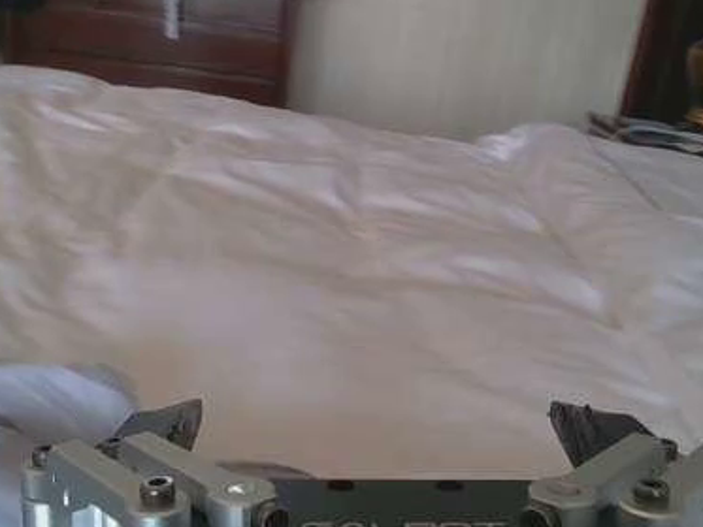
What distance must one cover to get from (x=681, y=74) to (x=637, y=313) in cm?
304.7

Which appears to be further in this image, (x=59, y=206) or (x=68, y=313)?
(x=59, y=206)

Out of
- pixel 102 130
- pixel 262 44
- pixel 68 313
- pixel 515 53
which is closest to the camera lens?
pixel 68 313

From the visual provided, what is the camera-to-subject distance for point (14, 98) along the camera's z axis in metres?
1.312

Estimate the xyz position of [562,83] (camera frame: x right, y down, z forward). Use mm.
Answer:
(1015, -869, 3538)

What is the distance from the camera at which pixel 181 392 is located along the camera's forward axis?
0.540 meters

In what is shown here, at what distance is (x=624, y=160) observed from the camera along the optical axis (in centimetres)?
130.9

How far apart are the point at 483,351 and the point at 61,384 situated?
34.7 cm

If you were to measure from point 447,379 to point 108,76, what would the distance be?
9.131 ft

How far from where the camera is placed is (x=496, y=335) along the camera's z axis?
66.3 centimetres

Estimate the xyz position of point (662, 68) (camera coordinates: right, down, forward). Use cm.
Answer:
(142.8, -89.9, 337.2)

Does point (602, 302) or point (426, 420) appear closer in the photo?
point (426, 420)

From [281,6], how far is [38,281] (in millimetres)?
2493

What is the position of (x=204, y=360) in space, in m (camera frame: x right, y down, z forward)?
(-0.116, 0.076, 0.581)

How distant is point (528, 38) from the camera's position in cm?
346.0

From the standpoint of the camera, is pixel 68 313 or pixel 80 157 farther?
pixel 80 157

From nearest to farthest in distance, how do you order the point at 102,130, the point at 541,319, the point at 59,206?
the point at 541,319, the point at 59,206, the point at 102,130

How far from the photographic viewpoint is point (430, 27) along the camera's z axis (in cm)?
343.4

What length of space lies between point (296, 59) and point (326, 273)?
2892mm

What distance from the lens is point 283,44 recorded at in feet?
9.738

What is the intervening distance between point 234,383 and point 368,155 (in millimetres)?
849

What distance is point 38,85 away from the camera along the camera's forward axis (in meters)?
1.449

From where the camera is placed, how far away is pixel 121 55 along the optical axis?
117.04 inches
